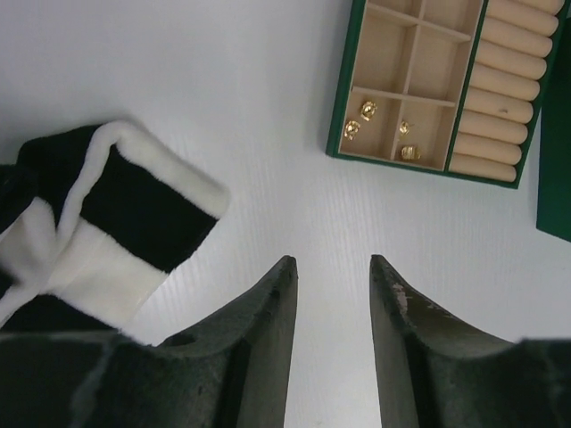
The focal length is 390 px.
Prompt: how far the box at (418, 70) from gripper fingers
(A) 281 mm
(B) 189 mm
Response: B

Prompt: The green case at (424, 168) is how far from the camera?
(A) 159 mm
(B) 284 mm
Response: B

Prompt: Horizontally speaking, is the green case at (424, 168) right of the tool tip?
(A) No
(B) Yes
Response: B

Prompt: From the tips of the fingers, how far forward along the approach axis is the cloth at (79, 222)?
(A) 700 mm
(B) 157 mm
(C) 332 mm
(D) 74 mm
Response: D

